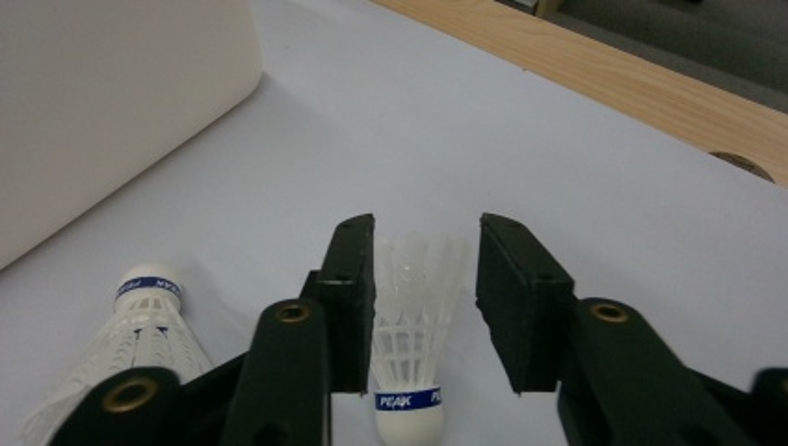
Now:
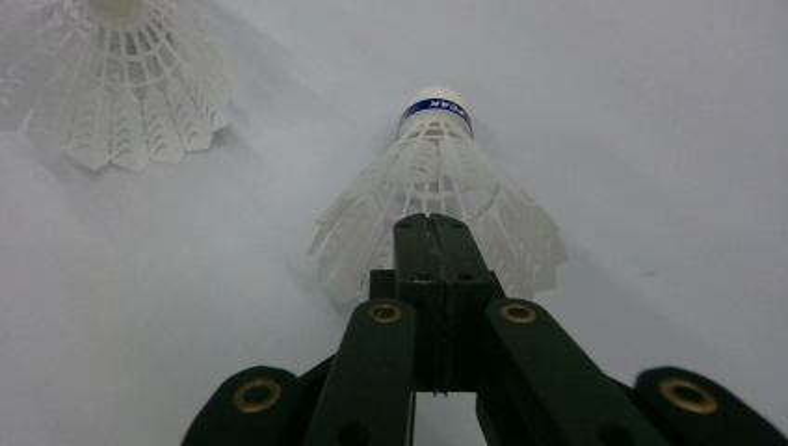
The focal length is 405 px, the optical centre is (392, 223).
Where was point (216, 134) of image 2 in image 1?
out of view
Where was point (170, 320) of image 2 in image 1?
out of view
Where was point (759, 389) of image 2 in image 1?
out of view
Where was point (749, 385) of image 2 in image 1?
out of view
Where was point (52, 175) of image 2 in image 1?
out of view
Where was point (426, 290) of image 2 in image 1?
on the gripper
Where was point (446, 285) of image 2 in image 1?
on the gripper
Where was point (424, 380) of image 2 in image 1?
on the gripper
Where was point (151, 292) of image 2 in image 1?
out of view
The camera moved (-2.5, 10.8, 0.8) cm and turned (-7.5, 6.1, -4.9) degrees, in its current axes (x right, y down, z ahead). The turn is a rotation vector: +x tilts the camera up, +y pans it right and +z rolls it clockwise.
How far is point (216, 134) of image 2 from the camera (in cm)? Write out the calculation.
Same point in image 1: out of view, so can't triangulate
Depth by eye ~ 14.9 cm
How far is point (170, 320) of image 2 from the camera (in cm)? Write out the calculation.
Same point in image 1: out of view, so can't triangulate
Depth by eye ~ 12.0 cm
